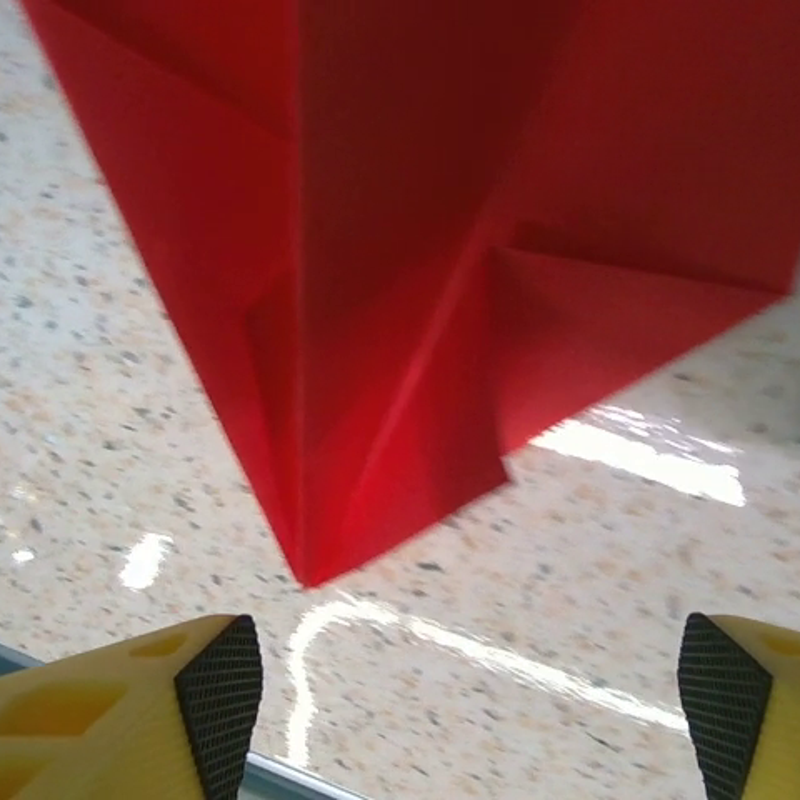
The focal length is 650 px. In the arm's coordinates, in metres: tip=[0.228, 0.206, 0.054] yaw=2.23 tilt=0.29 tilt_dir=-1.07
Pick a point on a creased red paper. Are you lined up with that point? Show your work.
Creased red paper: pixel (427, 250)
Going straight down, the gripper lands at: (533, 485)
Error right in the image ≈ -0.019 m
Error up in the image ≈ 0.049 m
Image right, in the arm's axes = (cos(yaw), sin(yaw)) = (cos(2.23), sin(2.23)) = (-0.612, 0.790)
Image up, in the arm's axes = (-sin(yaw), cos(yaw)) = (-0.790, -0.612)
Move = error right × image right + error up × image up = -0.019 × (-0.612, 0.790) + 0.049 × (-0.790, -0.612) = (-0.027, -0.045) m
Goal = tip + move = (0.228, 0.206) + (-0.027, -0.045) = (0.201, 0.161) m
Length of the move = √((-0.027)² + (-0.045)²) = 0.052 m
Lined up (within 0.02 m)? 0.052 ≥ 0.02, so no
